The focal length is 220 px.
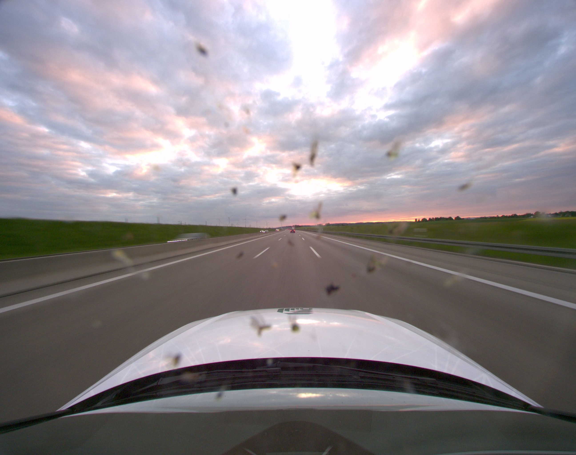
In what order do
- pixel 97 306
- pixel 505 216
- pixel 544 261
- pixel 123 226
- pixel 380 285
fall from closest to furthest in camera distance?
pixel 97 306 → pixel 380 285 → pixel 544 261 → pixel 505 216 → pixel 123 226

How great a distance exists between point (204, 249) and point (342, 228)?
4393 centimetres

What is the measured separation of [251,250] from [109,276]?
8.83 m

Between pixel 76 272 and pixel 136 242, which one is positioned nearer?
pixel 76 272

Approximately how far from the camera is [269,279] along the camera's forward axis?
6.65m

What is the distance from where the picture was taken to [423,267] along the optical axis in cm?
816

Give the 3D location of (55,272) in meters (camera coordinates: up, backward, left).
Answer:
(-1.34, -6.38, 6.99)

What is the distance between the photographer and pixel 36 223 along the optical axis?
27.9 metres

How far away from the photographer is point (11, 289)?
17.4ft

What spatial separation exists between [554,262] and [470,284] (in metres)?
5.12

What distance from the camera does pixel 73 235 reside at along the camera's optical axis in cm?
2961

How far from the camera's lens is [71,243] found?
27956mm

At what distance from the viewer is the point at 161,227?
52.9 m

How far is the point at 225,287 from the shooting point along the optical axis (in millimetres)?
5837

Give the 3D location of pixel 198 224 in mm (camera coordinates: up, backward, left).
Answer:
(449, -78530, 34141)

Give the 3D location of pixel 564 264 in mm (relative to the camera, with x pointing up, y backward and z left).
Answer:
(-1273, -7349, -9280)

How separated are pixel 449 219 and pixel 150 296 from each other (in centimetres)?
2056

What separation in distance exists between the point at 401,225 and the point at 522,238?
1460cm

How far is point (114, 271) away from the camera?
8.22m

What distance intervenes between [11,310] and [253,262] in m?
7.00

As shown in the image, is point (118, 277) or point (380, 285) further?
point (118, 277)

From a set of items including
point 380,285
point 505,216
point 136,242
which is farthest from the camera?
point 136,242

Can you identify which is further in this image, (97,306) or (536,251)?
(536,251)
